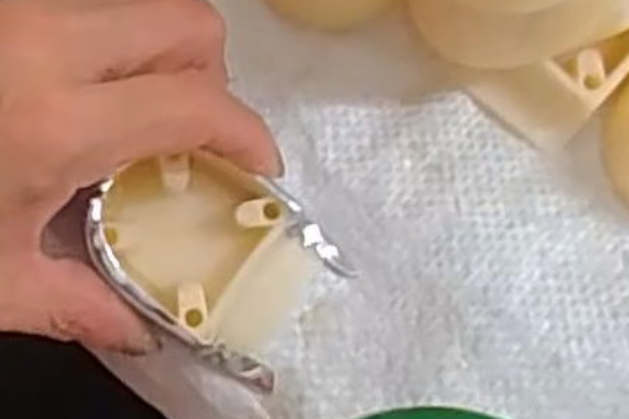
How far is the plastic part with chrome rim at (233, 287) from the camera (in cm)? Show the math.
Opposite edges: (100, 183), (296, 316)
True size ≈ 6.3 cm
Size in pixels = sqrt((296 - 100)^2 + (316 - 183)^2) = 237 px
Focal length ≈ 1010 px
Depth = focal length * true size / size in pixels = 1010 * 6.3 / 237 = 26.8 cm
